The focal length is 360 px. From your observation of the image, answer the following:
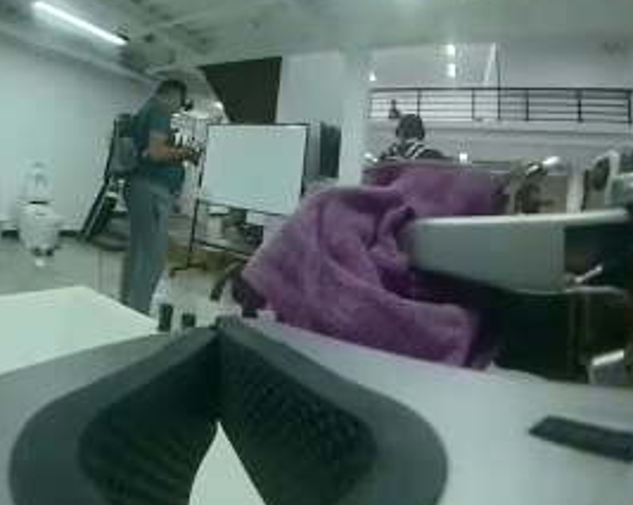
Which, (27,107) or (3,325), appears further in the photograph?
(27,107)

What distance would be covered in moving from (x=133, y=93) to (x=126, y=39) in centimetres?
190.5

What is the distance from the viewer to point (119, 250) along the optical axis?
4337mm

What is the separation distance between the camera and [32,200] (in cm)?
362.4

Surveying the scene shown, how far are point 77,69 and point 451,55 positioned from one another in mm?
5696

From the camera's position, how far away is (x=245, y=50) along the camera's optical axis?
3.99 metres

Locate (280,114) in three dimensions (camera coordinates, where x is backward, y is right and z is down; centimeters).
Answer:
(-416.0, -38.6, -166.2)

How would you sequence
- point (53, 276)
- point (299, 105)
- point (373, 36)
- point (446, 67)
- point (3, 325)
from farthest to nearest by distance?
point (446, 67) → point (299, 105) → point (373, 36) → point (53, 276) → point (3, 325)

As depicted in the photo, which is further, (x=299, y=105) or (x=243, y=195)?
(x=299, y=105)

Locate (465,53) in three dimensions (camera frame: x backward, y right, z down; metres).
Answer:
(-4.937, 2.422, -2.836)

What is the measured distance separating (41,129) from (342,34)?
4.14 metres

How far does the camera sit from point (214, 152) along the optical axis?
151.06 inches

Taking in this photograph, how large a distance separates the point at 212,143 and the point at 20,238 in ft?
9.48

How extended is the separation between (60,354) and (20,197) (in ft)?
12.94

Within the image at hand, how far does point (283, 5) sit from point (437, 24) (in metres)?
1.65

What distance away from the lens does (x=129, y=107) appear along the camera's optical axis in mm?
4957

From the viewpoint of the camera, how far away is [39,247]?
346.2 cm

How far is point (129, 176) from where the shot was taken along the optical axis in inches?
79.38

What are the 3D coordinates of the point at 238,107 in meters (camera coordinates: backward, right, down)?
(-4.782, -1.072, -2.066)

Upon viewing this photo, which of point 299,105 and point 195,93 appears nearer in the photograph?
point 299,105

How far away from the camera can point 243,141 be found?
372.6 centimetres

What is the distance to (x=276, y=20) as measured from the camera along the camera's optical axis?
11.611 ft

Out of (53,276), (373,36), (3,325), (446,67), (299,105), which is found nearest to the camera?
(3,325)
